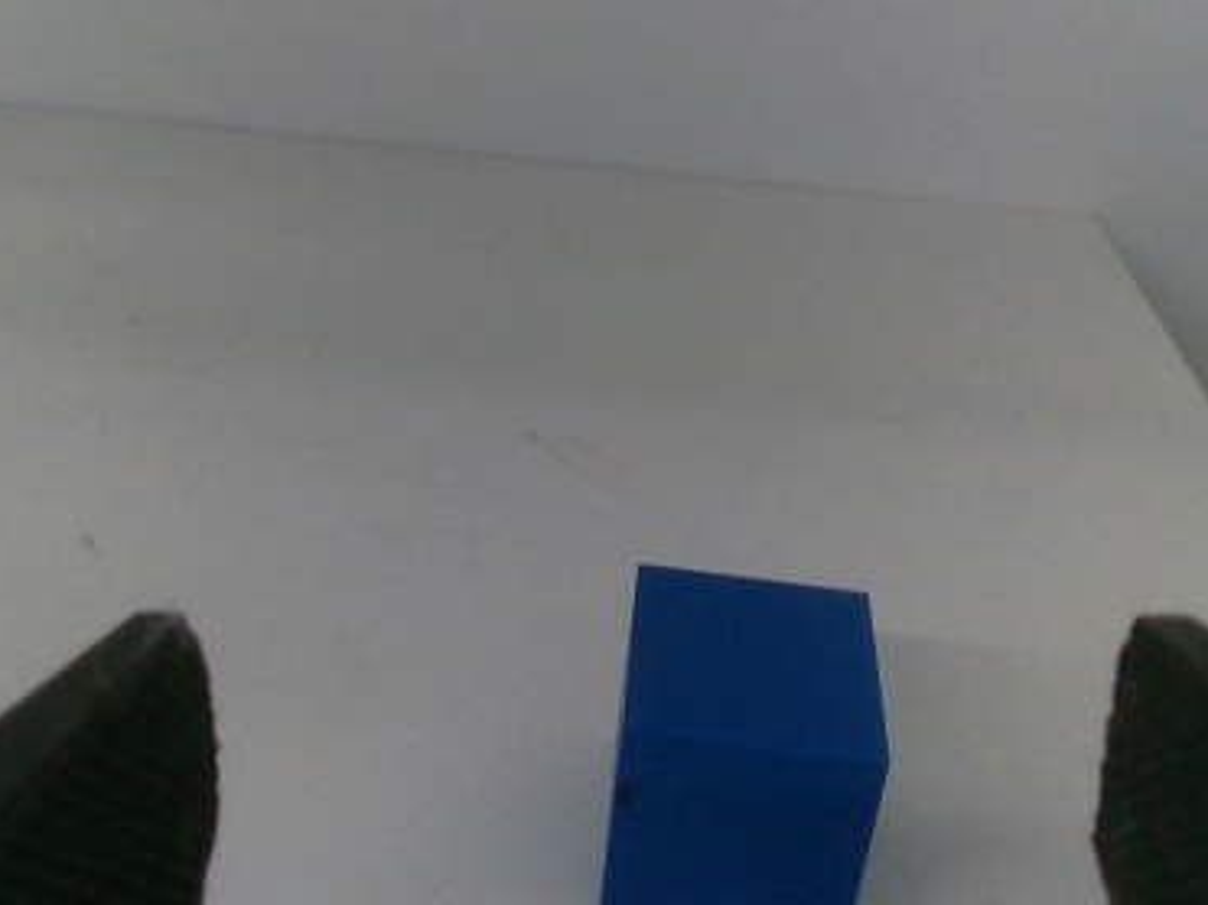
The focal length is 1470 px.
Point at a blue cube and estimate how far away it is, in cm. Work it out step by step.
Position in the image: (753, 730)
Edge pixels: (621, 733), (886, 764)
Size in the image = √((886 − 621)² + (764 − 733)²) = 267 px
Real size ≈ 4.7 cm
Depth = focal length × real size ÷ size in the image = 1470 × 4.7 ÷ 267 = 25.9 cm
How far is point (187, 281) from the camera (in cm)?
52.1
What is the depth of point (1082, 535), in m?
0.422
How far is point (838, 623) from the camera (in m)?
0.294
